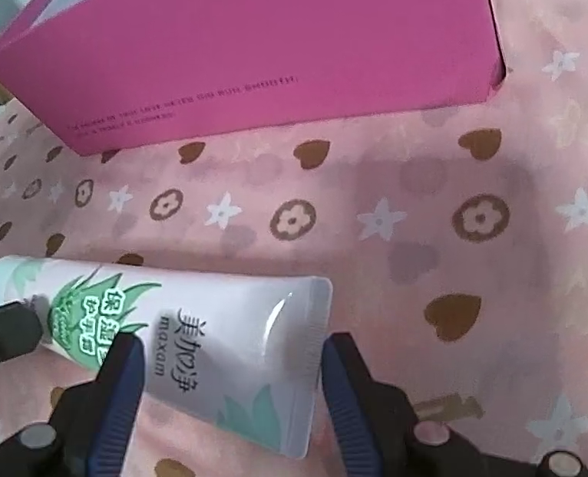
**How far does the camera sit from the spot at pixel column 498, row 399?**
Approximately 12.3 centimeters.

**The spot at pixel column 220, row 445 — depth?**
I'd estimate 15.1 centimeters.

**How much depth separates the spot at pixel column 472, row 76 from the spot at pixel column 127, row 117?**
Roughly 8.4 centimeters farther from the camera.

**Can you tell how far the spot at pixel column 398, row 105 is from the camera?**
20.7 centimeters or so.

**Work out how far the spot at pixel column 498, row 399 is from the spot at pixel column 14, row 281.**
Roughly 17.9 centimeters.

**The spot at pixel column 14, row 281 and the spot at pixel column 156, row 62: which one is nearer to the camera?**
Going with the spot at pixel column 14, row 281.

